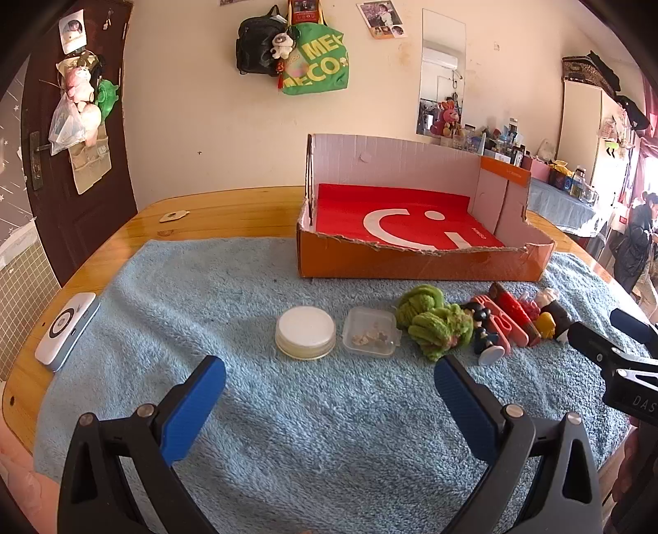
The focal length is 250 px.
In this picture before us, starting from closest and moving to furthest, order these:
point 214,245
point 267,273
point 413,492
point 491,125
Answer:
point 413,492, point 267,273, point 214,245, point 491,125

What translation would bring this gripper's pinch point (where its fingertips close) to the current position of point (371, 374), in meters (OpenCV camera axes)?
(0.025, 0.018, 0.009)

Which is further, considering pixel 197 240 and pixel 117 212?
pixel 117 212

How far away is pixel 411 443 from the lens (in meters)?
0.103

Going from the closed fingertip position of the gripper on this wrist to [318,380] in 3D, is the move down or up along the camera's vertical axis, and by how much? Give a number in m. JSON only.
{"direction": "down", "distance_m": 0.021}

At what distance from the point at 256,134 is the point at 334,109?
42.2cm

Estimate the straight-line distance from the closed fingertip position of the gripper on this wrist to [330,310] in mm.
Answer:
53

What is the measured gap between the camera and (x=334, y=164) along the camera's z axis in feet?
1.139

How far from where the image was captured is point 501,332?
145mm

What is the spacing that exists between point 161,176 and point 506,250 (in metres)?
1.653

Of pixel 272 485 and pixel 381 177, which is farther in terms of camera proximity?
pixel 381 177

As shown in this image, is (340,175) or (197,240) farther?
(340,175)

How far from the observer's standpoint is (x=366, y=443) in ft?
0.344

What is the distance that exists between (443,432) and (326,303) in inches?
4.73

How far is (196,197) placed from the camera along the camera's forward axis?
0.459 meters

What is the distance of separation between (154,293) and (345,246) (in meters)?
0.183

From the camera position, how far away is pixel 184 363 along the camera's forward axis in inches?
5.47

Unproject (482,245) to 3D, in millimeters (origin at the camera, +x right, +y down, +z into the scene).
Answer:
(195, -47, 277)

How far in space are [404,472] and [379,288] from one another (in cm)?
14.0

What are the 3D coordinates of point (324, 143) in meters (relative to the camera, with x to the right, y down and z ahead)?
(-0.007, -0.204, 0.328)

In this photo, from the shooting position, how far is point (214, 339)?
0.156 meters

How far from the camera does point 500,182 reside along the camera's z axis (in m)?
0.277

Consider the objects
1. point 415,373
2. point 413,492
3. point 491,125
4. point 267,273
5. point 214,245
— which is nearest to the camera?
point 413,492

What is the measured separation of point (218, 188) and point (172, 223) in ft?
3.583

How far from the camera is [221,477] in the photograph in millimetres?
86

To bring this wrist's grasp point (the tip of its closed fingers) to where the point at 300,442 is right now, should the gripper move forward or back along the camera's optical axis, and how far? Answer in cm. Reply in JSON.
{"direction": "back", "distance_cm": 2.6}

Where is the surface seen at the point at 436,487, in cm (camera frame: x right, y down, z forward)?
(5.0, 9.6, 8.1)
